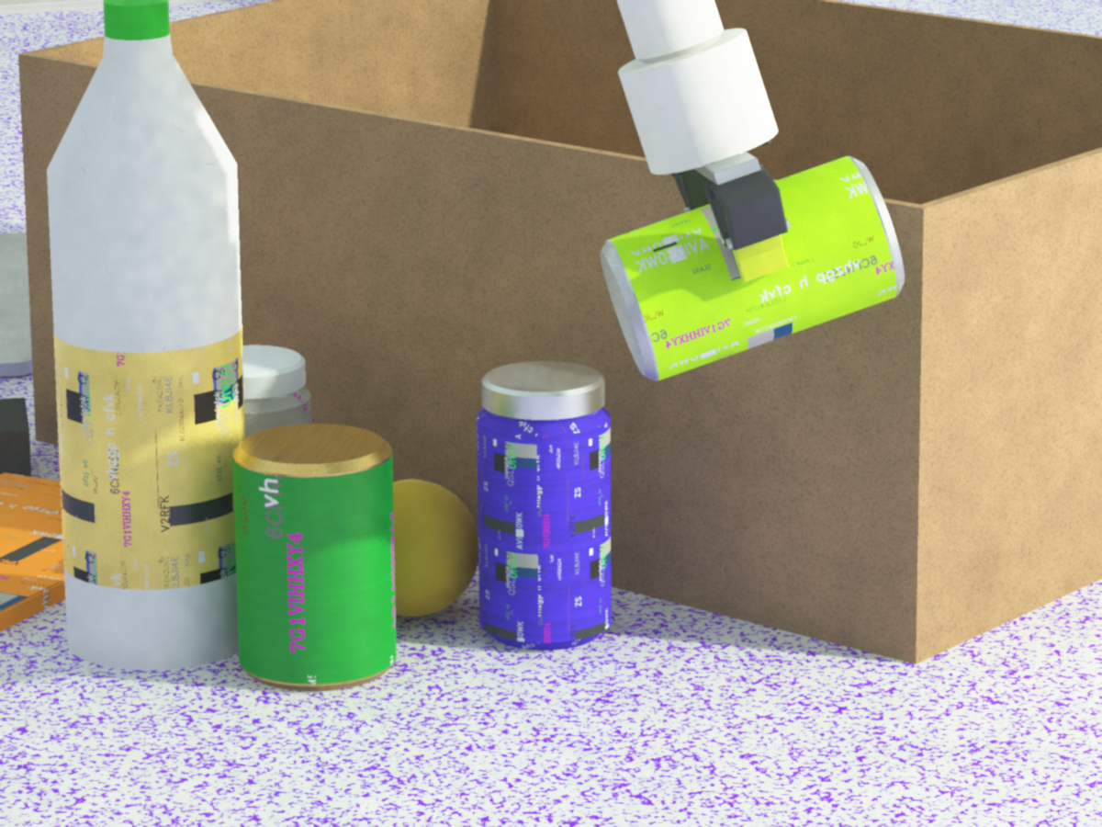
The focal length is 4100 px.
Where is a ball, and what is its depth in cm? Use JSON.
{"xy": [431, 548], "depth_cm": 196.7}
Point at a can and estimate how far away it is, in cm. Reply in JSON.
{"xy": [724, 314], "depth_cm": 178.7}
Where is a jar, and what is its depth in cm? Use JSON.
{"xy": [544, 505], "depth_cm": 192.7}
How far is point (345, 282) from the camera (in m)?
2.12
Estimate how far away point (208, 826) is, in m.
1.74
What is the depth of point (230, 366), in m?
1.92
